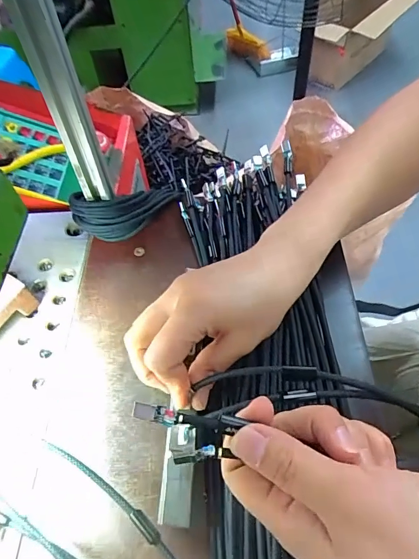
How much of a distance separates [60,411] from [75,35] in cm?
226.8

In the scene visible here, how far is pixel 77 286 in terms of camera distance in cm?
33.8

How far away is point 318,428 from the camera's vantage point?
0.574ft

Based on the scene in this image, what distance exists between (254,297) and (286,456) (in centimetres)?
9.7

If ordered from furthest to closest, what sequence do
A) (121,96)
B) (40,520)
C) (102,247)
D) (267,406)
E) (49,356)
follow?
(121,96), (102,247), (49,356), (40,520), (267,406)

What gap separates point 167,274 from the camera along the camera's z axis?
339 mm

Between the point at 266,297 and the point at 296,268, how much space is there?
1.13 inches

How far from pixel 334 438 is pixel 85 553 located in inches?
6.55

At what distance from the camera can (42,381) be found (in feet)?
0.956

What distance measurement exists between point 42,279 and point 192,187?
16.71 inches

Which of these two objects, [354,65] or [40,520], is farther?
[354,65]

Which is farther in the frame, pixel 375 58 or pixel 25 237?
pixel 375 58

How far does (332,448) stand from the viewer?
16.9 cm

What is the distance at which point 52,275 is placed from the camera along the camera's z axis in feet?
1.128

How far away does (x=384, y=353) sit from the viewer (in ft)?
1.296

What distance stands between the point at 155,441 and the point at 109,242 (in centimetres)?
18.5

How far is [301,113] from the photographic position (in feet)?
2.509

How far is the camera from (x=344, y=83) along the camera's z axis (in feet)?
6.916

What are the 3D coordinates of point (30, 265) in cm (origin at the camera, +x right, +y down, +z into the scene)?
(-16.3, -1.3, 35.1)

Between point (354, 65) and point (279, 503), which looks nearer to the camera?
point (279, 503)

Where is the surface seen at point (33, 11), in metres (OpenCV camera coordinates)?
(-0.099, -0.150, 0.218)

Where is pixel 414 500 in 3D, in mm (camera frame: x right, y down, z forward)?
(77, 83, 145)

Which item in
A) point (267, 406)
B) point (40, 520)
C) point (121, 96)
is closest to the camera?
point (267, 406)
